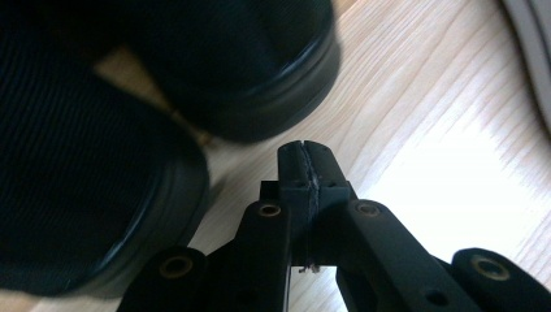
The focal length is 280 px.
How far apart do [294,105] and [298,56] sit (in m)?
0.021

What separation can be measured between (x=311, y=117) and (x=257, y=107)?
5.1 cm

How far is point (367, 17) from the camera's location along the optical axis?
16.4 cm

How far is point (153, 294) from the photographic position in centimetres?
5.1

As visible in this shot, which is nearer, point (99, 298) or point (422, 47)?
point (99, 298)

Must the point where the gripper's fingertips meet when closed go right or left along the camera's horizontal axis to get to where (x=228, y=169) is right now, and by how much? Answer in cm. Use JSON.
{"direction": "left", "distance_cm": 3.4}

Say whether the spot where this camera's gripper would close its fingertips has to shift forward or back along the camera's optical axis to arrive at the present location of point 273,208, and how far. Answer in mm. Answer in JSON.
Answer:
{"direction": "back", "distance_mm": 38}

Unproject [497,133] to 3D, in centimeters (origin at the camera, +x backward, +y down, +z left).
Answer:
(-14.8, -1.2, -11.7)

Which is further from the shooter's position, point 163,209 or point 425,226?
point 425,226

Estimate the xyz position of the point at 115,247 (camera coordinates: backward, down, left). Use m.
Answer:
(-0.089, 0.029, 0.051)

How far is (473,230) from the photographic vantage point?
13.8cm

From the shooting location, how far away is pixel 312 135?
0.151 meters

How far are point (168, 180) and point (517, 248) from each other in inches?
6.44

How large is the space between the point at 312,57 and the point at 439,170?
92 millimetres

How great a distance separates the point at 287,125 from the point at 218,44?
4.3 cm

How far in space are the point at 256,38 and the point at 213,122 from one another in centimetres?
4.3

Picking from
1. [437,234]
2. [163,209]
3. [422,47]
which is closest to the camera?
[163,209]

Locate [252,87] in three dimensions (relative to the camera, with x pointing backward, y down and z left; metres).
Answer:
(-0.102, -0.025, 0.008)

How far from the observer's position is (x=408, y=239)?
2.44 inches

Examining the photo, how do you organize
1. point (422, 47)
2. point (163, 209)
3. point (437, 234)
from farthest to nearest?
point (422, 47), point (437, 234), point (163, 209)

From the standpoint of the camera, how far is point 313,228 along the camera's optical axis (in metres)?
0.082

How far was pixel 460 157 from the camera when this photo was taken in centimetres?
14.6

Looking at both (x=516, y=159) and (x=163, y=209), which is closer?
(x=163, y=209)

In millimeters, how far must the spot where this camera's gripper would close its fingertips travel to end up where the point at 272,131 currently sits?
24

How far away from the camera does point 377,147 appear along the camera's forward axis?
148mm

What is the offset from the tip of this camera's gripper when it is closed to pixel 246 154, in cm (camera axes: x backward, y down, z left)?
(-3.6, -0.9, 2.5)

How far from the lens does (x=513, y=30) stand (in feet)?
0.524
